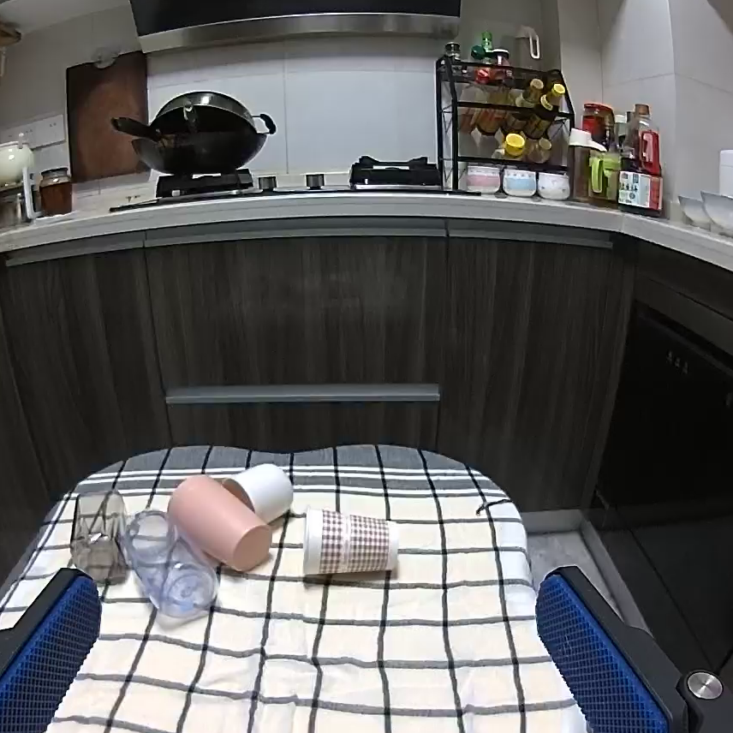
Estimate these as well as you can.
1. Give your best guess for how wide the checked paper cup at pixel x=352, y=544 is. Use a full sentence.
Measured across, the checked paper cup at pixel x=352, y=544 comes to 9.4cm.
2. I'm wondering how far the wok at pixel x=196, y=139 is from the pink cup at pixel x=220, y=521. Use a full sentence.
The distance of the pink cup at pixel x=220, y=521 from the wok is about 89.3cm.
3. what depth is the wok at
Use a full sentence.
The wok lies at roughly 102.5cm from the camera.
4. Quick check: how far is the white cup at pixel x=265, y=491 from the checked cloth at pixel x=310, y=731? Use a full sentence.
Measured point to point, the white cup at pixel x=265, y=491 and the checked cloth are 28.6cm apart.
